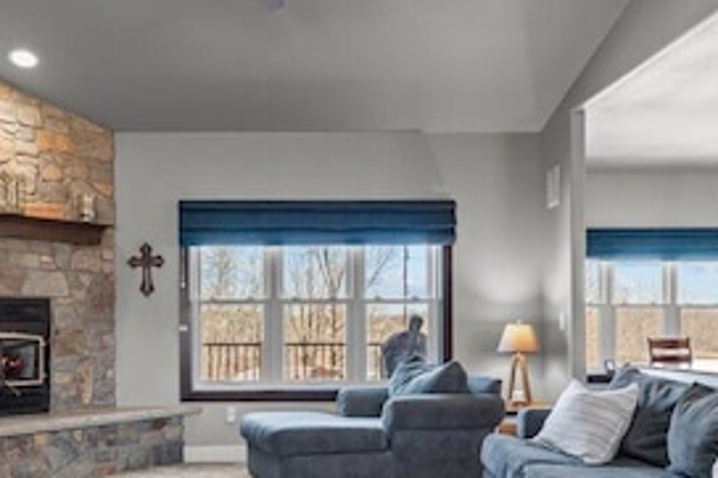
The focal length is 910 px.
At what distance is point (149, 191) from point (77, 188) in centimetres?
59

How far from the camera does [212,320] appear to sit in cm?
711

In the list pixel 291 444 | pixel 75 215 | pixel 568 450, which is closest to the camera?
pixel 568 450

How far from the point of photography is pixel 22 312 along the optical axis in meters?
6.11

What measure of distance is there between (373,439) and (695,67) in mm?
2853

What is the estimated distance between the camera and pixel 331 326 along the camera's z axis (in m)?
7.26

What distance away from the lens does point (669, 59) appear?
536 centimetres

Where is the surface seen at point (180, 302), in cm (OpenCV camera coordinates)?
(-139, 49, 693)

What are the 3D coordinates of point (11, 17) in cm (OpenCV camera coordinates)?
(-210, -133, 540)

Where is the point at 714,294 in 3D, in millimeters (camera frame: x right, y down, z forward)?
(3304, 545, 8943)

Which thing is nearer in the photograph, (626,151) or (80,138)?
(80,138)

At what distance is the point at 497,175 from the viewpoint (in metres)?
7.35

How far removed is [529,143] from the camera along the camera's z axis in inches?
292

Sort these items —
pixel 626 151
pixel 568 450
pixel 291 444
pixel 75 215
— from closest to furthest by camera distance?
pixel 568 450 → pixel 291 444 → pixel 75 215 → pixel 626 151

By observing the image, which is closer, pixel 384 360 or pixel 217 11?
pixel 217 11

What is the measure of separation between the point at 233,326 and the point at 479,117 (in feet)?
8.11

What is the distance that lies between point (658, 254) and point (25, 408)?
5775 millimetres

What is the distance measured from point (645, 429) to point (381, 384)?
288 cm

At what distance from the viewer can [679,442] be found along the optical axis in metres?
4.04

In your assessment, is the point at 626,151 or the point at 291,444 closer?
the point at 291,444

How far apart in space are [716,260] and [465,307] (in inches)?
114

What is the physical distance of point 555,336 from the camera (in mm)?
6976

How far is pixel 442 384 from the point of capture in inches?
230
